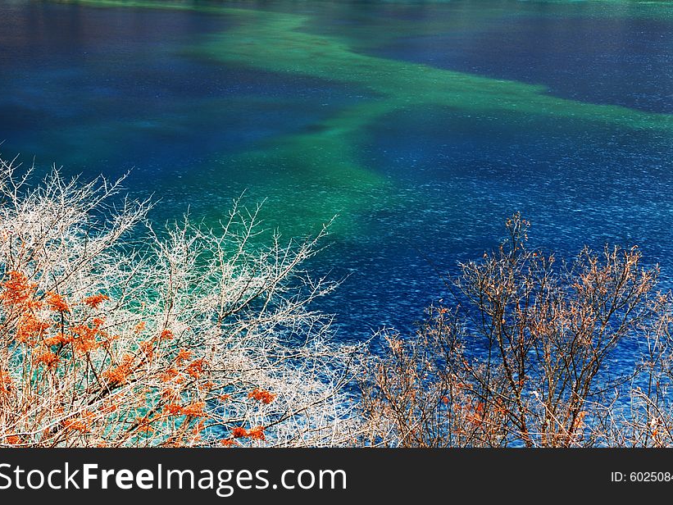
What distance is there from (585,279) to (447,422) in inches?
233

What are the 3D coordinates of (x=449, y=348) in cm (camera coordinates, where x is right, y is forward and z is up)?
(350, 2419, -298)

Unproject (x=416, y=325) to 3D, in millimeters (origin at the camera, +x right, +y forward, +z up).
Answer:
(2729, 26602, -2464)

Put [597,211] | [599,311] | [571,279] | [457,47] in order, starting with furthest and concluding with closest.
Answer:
[457,47], [597,211], [571,279], [599,311]

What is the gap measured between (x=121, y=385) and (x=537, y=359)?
12.3m

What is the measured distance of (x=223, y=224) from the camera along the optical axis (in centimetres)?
3386

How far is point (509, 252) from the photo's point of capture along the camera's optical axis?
3211 centimetres

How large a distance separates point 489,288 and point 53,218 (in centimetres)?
1357

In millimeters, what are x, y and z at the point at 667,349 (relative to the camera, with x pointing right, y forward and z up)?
(10305, 24348, -3023)

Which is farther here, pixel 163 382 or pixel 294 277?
pixel 294 277

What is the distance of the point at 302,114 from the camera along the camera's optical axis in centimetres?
5063

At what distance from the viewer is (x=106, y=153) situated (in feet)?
139

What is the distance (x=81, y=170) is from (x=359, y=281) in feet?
59.6

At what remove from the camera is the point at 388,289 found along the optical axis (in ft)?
94.3

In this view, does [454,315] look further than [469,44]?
No

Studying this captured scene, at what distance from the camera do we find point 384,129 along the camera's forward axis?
157 ft

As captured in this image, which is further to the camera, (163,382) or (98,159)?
(98,159)

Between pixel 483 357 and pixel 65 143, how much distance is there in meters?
29.0

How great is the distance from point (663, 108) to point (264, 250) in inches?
1367

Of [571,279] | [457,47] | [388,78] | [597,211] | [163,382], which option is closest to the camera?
[163,382]

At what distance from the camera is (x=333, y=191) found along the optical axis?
37938mm

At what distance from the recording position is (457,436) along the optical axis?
755 inches

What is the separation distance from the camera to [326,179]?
1548 inches
